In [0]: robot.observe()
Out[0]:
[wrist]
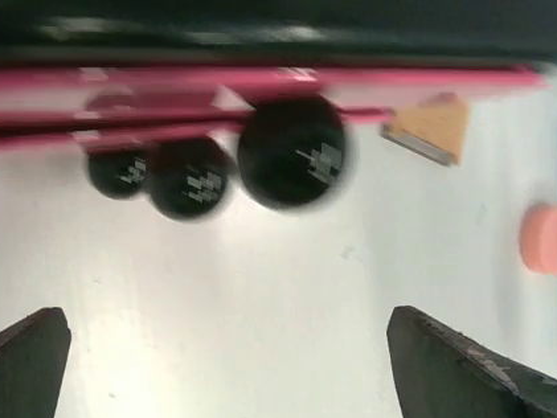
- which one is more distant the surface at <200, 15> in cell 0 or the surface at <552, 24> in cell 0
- The surface at <552, 24> in cell 0.
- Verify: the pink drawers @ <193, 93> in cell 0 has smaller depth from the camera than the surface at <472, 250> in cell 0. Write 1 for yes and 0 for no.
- 1
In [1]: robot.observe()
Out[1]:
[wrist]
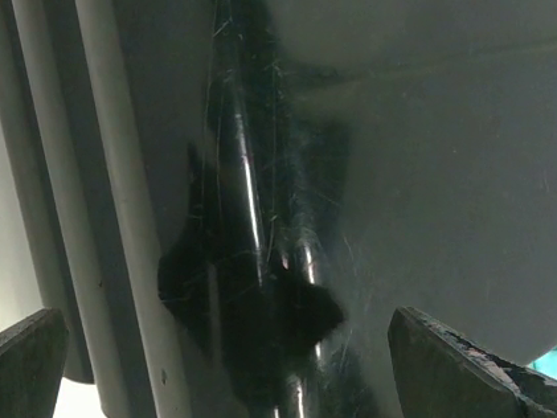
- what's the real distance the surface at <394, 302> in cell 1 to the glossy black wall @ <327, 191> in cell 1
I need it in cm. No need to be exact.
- 4 cm.
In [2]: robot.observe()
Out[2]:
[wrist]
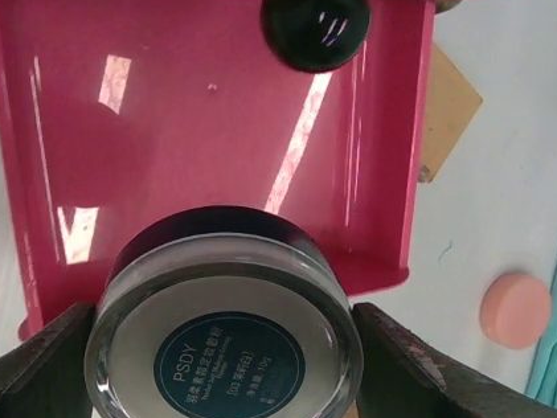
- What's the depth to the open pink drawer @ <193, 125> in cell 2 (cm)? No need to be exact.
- 24 cm.
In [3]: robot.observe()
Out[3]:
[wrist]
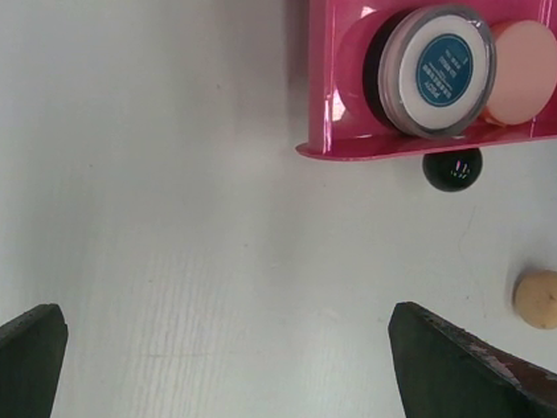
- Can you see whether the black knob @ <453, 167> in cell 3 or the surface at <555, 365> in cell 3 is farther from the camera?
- The surface at <555, 365> in cell 3.
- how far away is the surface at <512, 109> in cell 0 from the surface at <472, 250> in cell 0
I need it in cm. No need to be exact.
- 12 cm.
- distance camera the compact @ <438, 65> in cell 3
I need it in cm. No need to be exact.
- 29 cm.
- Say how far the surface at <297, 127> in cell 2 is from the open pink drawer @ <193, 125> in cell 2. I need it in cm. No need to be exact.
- 5 cm.
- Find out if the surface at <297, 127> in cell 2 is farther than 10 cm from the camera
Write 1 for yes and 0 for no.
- 1
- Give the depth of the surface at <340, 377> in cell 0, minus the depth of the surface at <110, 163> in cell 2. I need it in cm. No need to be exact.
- 13 cm.
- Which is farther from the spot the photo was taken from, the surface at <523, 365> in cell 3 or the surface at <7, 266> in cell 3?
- The surface at <7, 266> in cell 3.
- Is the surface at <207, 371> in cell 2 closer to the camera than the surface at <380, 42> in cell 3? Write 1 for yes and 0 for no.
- 1
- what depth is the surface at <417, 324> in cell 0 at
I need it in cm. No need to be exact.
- 13 cm.
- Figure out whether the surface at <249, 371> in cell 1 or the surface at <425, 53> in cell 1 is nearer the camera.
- The surface at <249, 371> in cell 1.
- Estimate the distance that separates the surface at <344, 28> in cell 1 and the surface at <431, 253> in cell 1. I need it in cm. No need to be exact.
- 7 cm.
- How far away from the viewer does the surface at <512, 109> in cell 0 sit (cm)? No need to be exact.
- 46 cm.
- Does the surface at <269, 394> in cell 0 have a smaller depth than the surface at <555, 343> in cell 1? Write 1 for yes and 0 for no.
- 0
